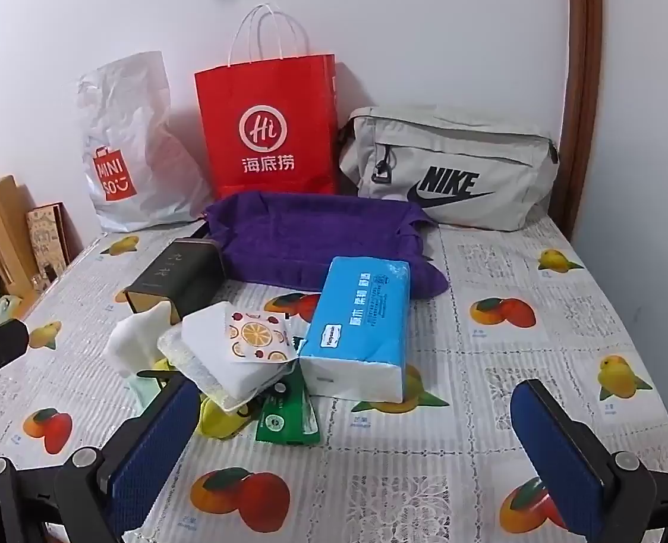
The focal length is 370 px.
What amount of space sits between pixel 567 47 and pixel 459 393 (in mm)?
716

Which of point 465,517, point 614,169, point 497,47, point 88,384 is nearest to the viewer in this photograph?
point 465,517

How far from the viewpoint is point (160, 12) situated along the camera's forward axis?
21.83 inches

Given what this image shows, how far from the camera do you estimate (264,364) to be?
28.5 centimetres

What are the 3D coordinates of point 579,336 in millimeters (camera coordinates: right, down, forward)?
(286, 77, 354)

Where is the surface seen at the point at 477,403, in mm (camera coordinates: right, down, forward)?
(131, 122, 303)

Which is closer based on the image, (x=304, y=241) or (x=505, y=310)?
(x=505, y=310)

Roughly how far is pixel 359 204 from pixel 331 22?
0.359m

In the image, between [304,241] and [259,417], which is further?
[304,241]

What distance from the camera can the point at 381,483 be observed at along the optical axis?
0.823 ft

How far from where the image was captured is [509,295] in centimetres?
42.9

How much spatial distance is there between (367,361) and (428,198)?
35.6cm

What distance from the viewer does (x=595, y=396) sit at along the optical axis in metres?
0.282

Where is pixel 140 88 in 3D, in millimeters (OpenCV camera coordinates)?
(-324, -299, 489)

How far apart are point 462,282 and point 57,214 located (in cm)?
102.3

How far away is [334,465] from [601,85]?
78.2cm

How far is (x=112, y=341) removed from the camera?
12.42 inches

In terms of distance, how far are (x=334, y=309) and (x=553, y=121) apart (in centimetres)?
65.2

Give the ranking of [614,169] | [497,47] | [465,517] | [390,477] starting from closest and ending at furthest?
[465,517]
[390,477]
[614,169]
[497,47]

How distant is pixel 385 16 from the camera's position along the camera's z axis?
55.8 cm

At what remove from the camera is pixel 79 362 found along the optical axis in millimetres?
367

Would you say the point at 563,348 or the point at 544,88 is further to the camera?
the point at 544,88

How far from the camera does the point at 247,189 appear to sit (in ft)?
2.154
